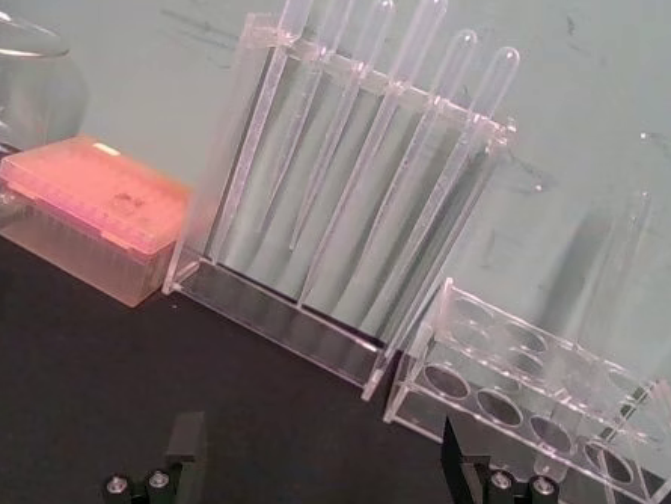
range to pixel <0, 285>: 13.2 inches
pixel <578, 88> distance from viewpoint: 13.9 inches
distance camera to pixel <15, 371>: 11.4 inches
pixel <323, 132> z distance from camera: 15.6 inches
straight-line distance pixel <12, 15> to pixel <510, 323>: 16.5 inches
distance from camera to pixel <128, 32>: 15.9 inches
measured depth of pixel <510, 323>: 16.0 inches
